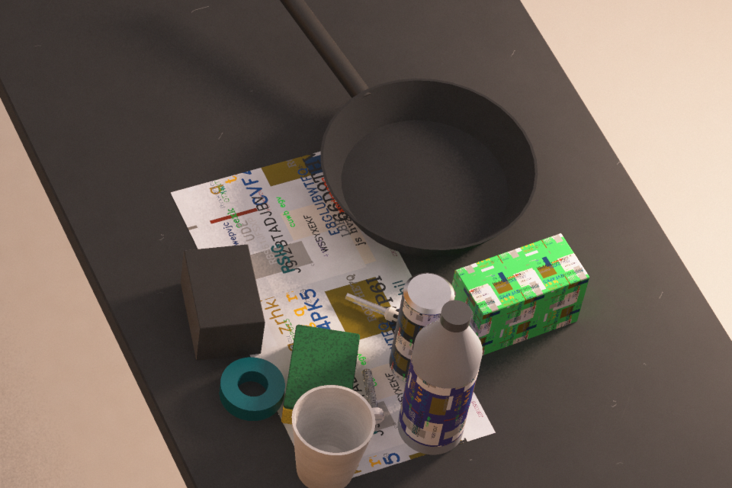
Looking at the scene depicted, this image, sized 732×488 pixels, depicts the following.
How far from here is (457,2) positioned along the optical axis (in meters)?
3.367

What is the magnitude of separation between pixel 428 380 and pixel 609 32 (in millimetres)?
1445

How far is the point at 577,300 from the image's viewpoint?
3069 mm

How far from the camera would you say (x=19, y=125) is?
3194mm

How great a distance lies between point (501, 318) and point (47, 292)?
0.993 meters

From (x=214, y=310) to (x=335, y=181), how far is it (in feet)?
0.827

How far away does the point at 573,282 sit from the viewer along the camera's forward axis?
303.6 cm

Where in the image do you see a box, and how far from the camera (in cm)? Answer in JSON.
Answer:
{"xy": [222, 302], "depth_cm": 299.8}

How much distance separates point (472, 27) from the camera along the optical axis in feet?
10.978

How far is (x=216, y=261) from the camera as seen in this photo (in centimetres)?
302.9

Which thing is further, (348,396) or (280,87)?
(280,87)

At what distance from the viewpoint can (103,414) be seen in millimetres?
3732

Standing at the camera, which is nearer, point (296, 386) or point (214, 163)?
point (296, 386)

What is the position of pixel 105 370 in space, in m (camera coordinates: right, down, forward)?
(-0.340, 0.166, 3.773)

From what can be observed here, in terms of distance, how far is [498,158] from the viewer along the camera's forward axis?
3224mm

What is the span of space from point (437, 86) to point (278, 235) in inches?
10.27

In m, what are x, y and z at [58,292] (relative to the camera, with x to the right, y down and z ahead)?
(-0.409, 0.064, 3.840)

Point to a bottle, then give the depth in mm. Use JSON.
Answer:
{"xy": [440, 382], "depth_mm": 2879}

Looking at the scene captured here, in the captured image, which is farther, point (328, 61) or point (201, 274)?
point (328, 61)
